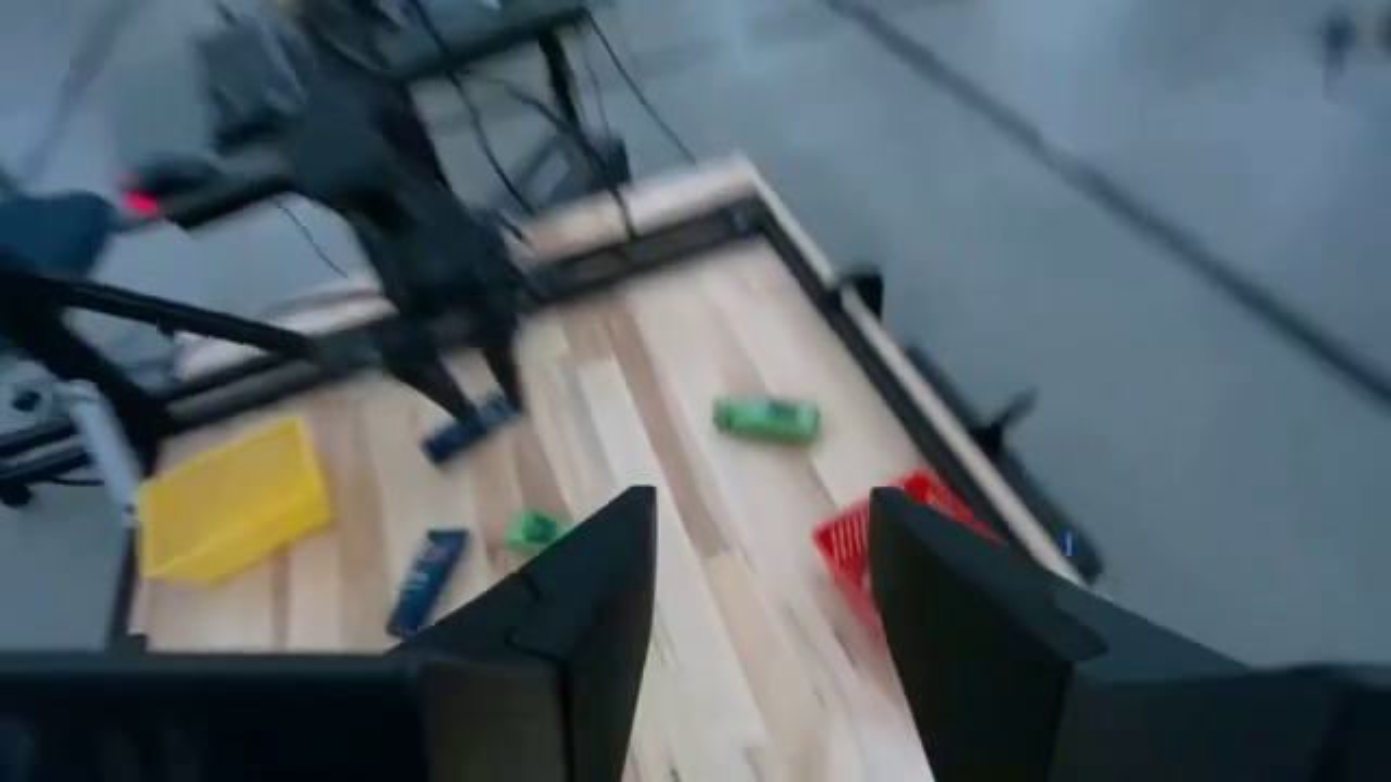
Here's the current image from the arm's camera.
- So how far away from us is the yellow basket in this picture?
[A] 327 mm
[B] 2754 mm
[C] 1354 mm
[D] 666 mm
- [D]
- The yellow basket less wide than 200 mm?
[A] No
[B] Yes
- [B]
